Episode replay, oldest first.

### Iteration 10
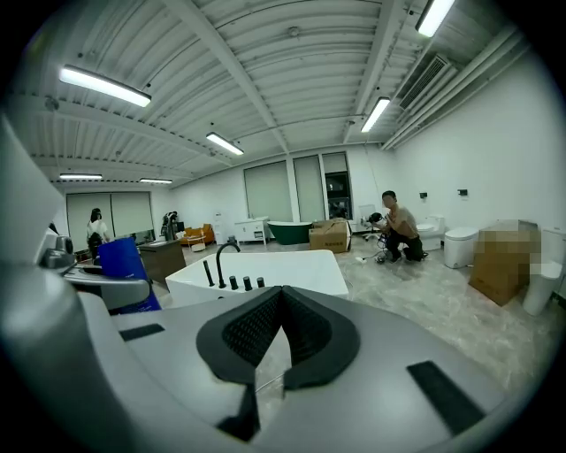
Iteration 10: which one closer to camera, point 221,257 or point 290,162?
point 221,257
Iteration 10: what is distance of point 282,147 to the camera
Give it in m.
3.3

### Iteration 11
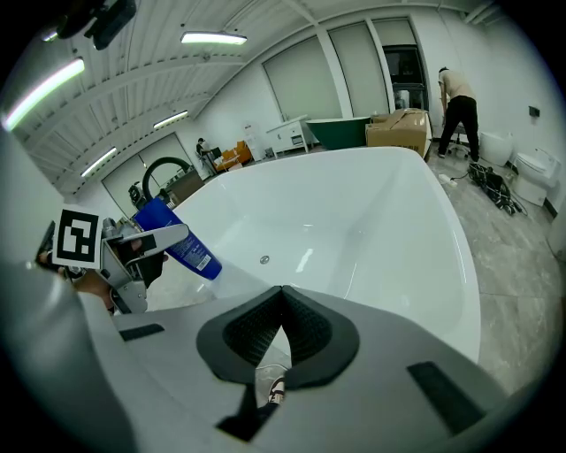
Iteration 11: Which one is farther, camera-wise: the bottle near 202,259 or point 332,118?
point 332,118

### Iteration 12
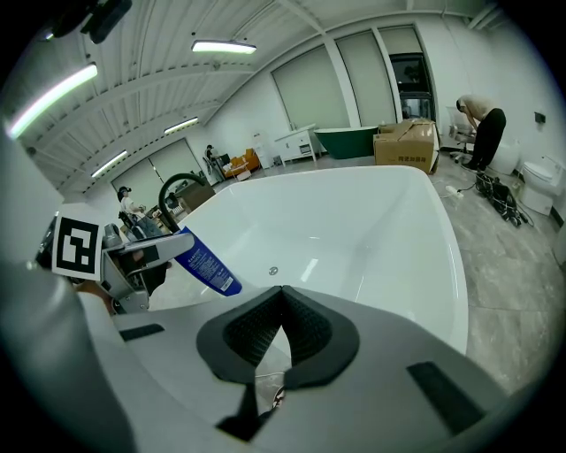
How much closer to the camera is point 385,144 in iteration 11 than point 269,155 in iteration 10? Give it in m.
2.6
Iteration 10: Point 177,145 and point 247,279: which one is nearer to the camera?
point 247,279
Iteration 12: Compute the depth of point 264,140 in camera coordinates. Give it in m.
3.8
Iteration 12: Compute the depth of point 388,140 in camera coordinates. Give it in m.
1.2
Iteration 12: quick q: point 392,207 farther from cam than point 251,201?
No.
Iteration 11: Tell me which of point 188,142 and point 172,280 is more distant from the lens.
point 188,142
